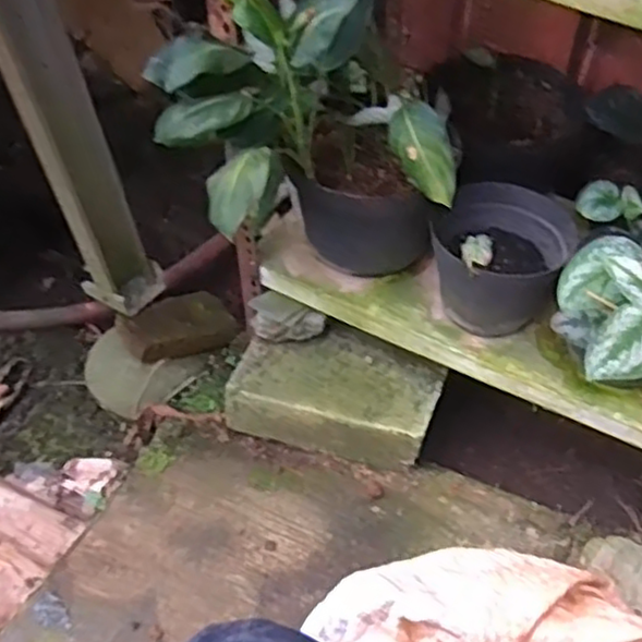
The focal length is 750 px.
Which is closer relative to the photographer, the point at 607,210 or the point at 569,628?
the point at 569,628

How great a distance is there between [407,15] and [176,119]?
58.9cm

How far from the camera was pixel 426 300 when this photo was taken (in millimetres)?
979

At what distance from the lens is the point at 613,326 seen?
0.660m

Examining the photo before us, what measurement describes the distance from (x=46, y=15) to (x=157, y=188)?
535mm

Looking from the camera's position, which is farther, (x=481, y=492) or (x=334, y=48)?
(x=481, y=492)

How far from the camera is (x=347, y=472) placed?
971mm

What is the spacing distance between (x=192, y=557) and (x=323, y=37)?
1.914ft

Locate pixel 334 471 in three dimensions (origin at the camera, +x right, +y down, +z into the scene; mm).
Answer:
(18, 199, 979)

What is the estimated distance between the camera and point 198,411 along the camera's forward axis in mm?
1073

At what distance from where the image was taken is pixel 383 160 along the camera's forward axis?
3.160 feet

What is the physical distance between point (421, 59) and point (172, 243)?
565 mm

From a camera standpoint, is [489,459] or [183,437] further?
[489,459]

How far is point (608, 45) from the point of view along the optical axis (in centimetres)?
107.9

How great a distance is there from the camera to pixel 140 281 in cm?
114.5

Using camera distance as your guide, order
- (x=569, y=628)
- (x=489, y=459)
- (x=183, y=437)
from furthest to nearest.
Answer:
(x=489, y=459), (x=183, y=437), (x=569, y=628)

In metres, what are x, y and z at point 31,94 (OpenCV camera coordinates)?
(-0.320, -0.250, 0.929)

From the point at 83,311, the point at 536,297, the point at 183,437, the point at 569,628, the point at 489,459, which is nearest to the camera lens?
the point at 569,628

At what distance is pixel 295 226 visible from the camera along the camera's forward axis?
1.091 metres

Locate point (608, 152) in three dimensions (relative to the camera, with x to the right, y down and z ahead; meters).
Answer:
(0.401, -0.234, 1.034)

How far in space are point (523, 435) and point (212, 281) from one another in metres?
0.598

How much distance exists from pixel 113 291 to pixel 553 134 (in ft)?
2.144

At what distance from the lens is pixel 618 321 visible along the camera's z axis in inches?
26.15
